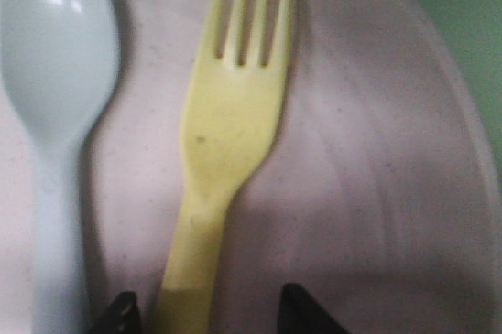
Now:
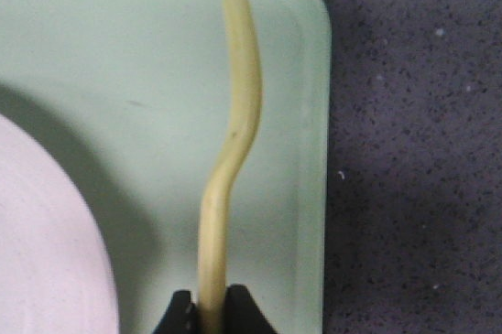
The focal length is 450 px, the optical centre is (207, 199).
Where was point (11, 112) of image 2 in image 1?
out of view
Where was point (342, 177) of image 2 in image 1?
out of view
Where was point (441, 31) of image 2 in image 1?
out of view
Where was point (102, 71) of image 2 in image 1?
out of view
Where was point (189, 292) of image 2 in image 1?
on the gripper
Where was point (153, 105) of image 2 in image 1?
out of view
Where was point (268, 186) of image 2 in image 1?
out of view
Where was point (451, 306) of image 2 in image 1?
out of view
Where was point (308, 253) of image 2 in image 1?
out of view
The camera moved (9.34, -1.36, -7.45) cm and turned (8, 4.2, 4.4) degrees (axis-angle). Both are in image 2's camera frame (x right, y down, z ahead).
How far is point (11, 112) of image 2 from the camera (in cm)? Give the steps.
Match in image 1: out of view, so can't triangulate
Depth by eye ≈ 20.2 cm
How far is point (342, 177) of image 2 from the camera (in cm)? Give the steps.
Match in image 1: out of view, so can't triangulate
Depth by eye ≈ 20.2 cm
